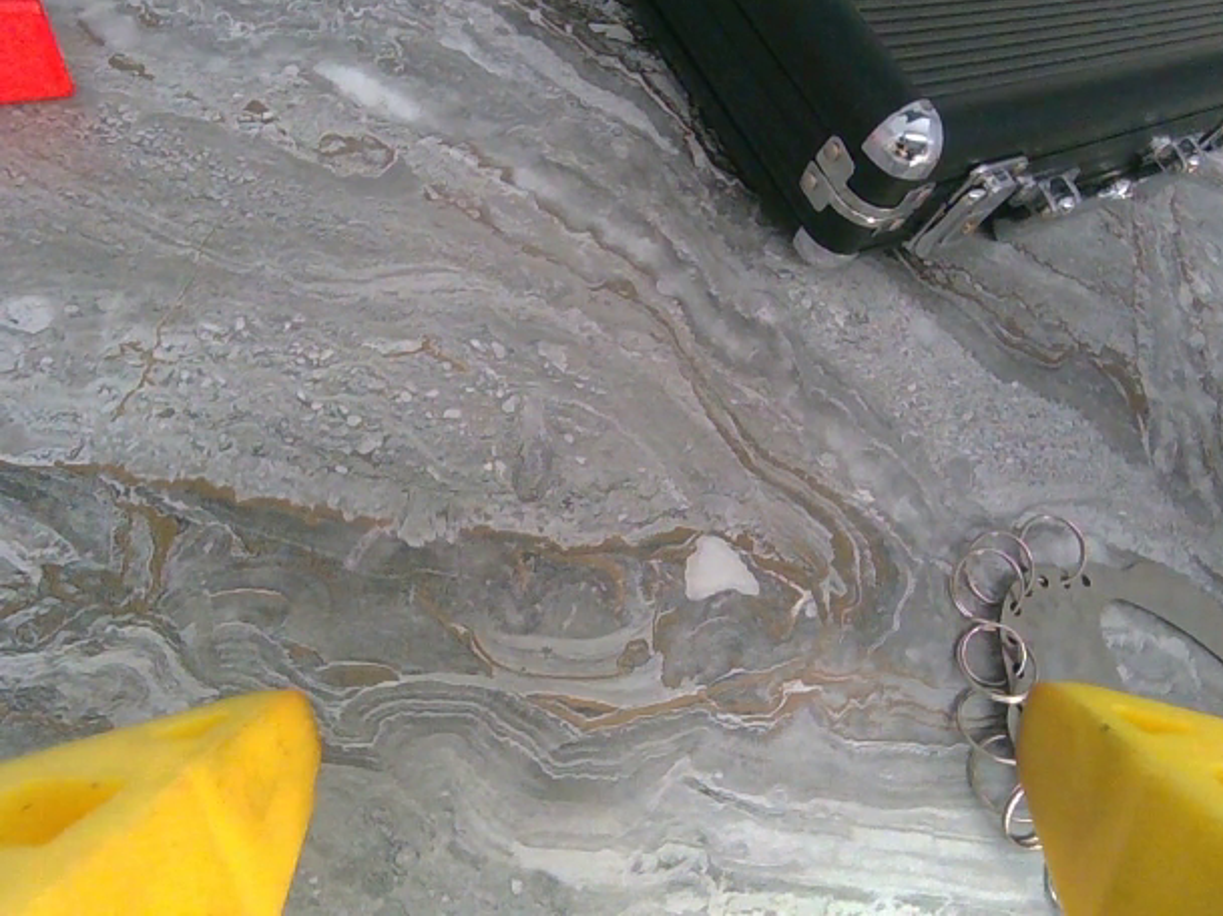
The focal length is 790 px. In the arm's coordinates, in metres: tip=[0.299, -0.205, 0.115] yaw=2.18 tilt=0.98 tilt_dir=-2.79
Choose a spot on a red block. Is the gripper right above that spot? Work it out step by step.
Red block: pixel (33, 71)
Where the gripper would land: (504, 786)
Offset right in the image ≈ -0.138 m
Offset up in the image ≈ 0.159 m
Image right, in the arm's axes = (cos(yaw), sin(yaw)) = (cos(2.18), sin(2.18)) = (-0.572, 0.820)
Image up, in the arm's axes = (-sin(yaw), cos(yaw)) = (-0.820, -0.572)
Move = offset right * image right + offset up * image up = -0.138 * (-0.572, 0.820) + 0.159 * (-0.820, -0.572) = (-0.051, -0.204) m
Goal = tip + move = (0.299, -0.205) + (-0.051, -0.204) = (0.248, -0.409) m
Length of the move = sqrt((-0.051)^2 + (-0.204)^2) = 0.210 m
Lined up (within 0.02 m)? 0.210 >= 0.02, so no
